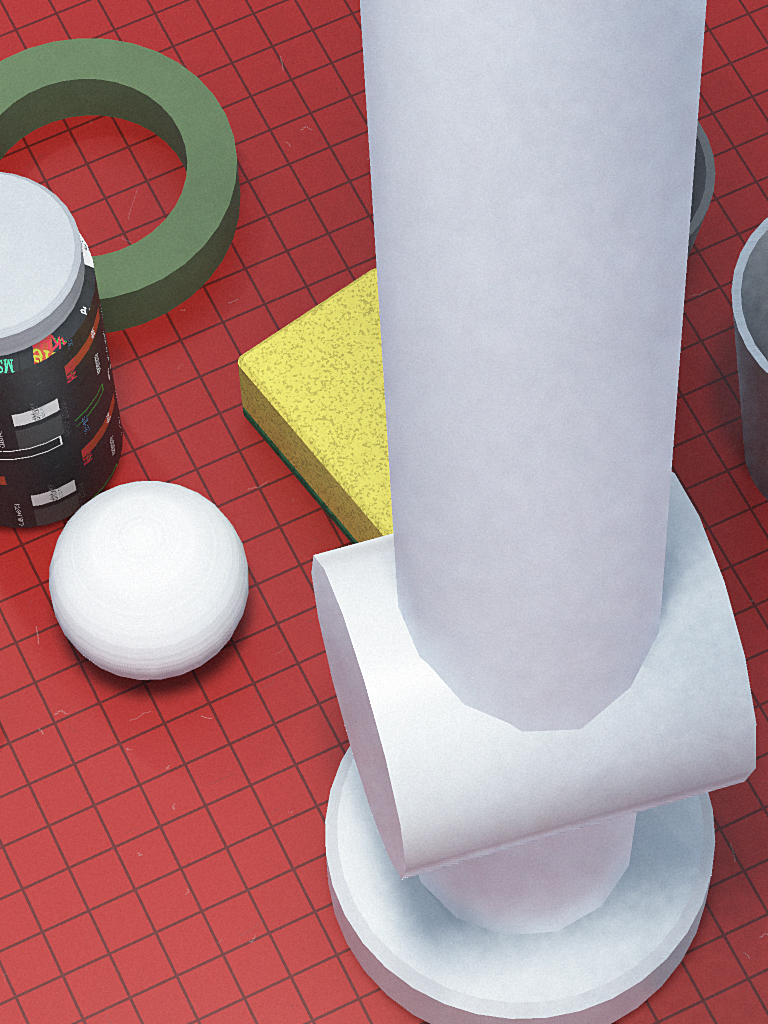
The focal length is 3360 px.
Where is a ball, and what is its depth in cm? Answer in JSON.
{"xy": [149, 580], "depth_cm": 109.1}
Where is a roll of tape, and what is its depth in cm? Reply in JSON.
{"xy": [162, 110], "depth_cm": 122.2}
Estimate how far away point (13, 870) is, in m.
1.11
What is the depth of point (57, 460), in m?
1.13
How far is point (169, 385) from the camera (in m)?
1.20
